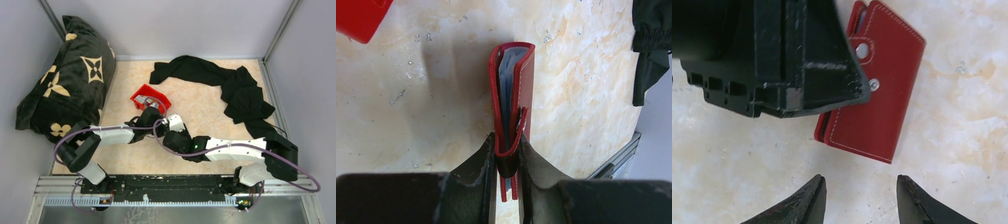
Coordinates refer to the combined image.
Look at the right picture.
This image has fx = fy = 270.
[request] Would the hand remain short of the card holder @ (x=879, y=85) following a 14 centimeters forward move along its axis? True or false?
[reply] False
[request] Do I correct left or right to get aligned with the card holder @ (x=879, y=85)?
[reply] right
